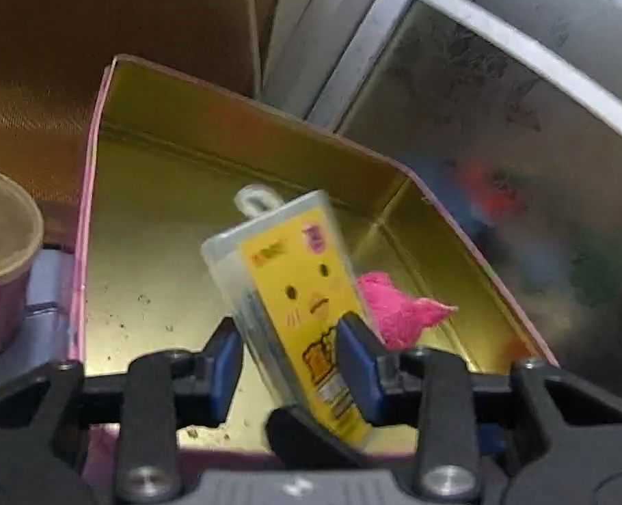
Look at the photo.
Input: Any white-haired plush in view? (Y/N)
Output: N.
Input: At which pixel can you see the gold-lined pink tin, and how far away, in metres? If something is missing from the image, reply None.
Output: (176, 130), 0.38 m
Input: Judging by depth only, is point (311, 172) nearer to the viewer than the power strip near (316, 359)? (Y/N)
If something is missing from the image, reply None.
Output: None
